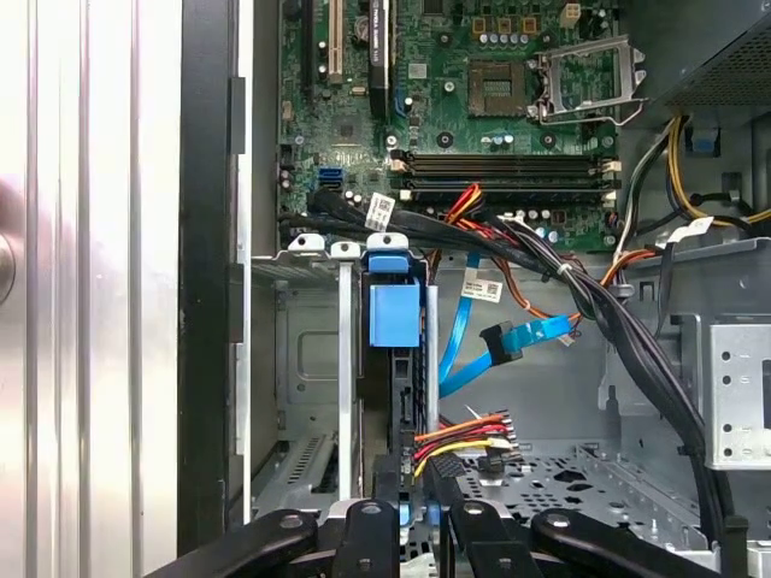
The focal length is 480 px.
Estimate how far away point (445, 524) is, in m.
0.115
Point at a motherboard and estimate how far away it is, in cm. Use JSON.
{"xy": [411, 96], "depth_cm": 34.7}
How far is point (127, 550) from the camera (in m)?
0.358
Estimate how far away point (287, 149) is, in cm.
33.8
